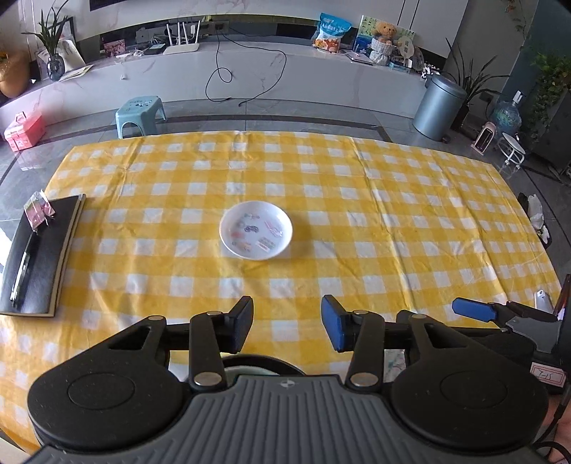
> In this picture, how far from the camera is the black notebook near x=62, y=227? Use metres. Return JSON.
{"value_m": 0.298}
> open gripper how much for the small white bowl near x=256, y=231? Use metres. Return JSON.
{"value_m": 0.098}
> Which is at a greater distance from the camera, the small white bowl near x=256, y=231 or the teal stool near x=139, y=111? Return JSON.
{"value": "teal stool"}
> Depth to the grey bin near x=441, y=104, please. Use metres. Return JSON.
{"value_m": 1.238}
